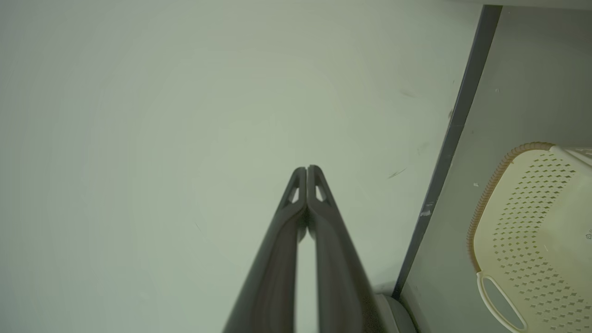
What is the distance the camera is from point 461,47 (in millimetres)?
493

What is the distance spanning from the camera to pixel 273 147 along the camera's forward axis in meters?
0.601

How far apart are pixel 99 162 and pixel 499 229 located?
89.4 cm

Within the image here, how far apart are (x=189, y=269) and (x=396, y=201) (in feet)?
2.628

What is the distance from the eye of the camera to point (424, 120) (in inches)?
23.40

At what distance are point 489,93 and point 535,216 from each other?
284 mm

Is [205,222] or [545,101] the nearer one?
[545,101]

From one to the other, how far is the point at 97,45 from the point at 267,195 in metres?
0.517

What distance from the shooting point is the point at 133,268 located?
823 millimetres

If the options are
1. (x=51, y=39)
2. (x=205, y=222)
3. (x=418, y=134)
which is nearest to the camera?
(x=51, y=39)

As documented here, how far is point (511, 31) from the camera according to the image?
0.439m

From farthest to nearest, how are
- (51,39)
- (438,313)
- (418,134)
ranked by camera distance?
(438,313) → (418,134) → (51,39)

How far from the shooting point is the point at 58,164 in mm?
542

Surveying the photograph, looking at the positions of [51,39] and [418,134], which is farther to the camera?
[418,134]

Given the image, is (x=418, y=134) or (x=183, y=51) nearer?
(x=183, y=51)

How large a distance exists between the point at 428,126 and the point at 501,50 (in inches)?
8.45

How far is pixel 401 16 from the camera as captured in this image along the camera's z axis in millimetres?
447

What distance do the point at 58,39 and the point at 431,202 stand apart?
105.0cm

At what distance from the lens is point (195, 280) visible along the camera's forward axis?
92.2 cm

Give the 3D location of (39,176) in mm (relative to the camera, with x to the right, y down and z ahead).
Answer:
(-646, 25, 544)

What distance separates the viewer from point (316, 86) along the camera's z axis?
1.692 ft

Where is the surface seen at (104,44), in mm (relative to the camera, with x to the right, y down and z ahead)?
(-360, -231, 414)

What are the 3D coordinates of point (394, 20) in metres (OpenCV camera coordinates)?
(0.196, -0.292, 0.450)
